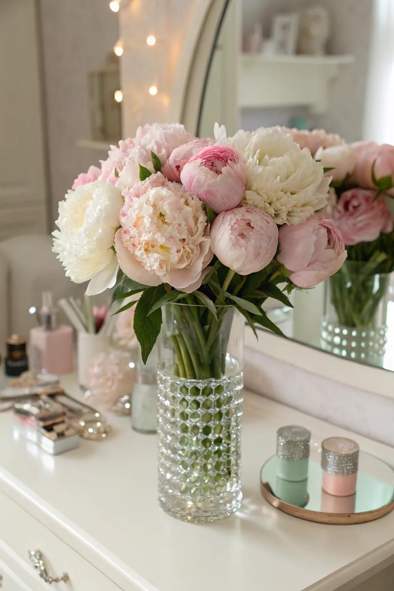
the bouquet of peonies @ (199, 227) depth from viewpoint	1.1 m.
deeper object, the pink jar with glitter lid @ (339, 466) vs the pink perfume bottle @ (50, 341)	The pink perfume bottle.
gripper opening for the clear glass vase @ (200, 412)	0.1 m.
